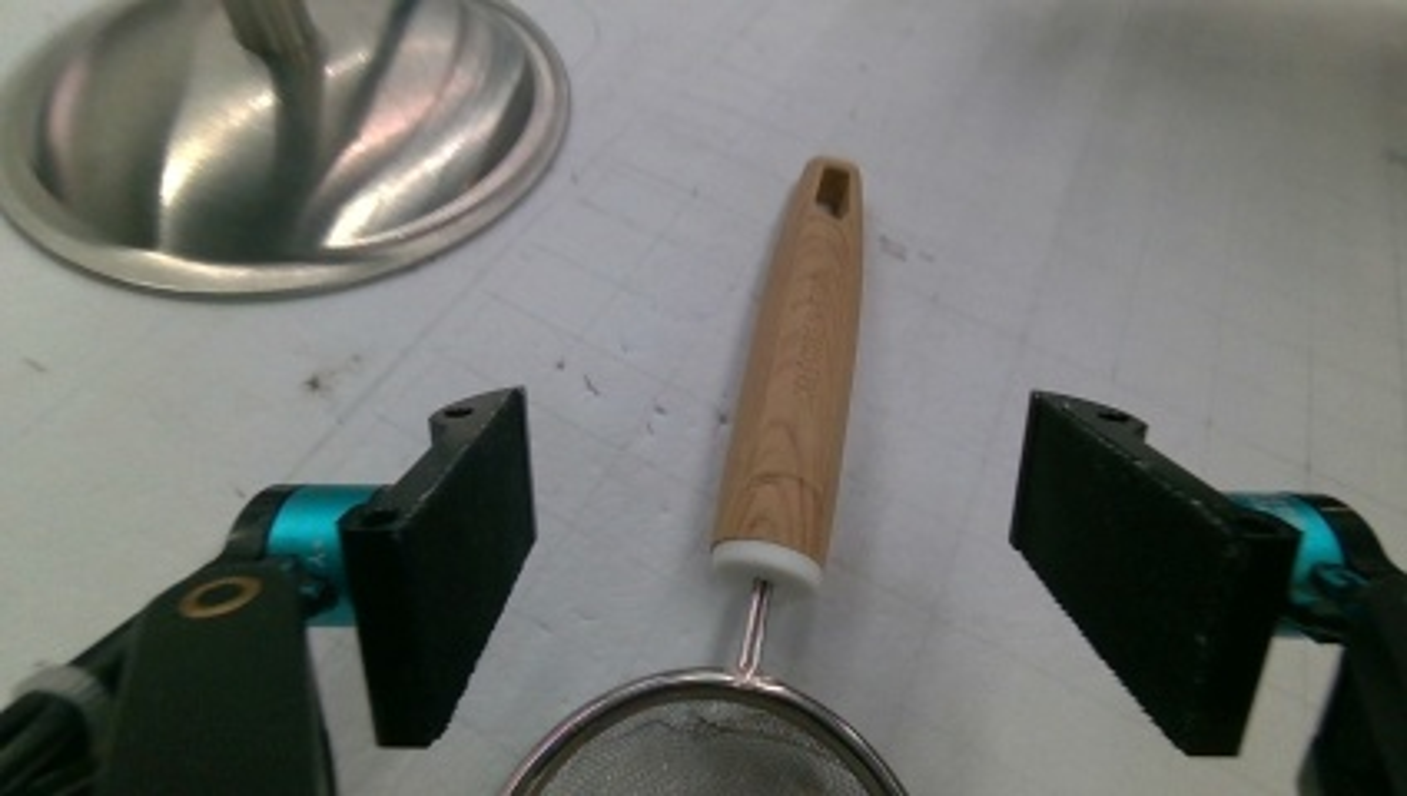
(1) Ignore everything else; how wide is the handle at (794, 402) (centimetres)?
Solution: 2.3 centimetres
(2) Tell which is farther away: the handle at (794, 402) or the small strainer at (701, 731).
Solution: The handle
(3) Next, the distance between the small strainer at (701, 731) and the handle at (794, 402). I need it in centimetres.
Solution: 6.7 centimetres
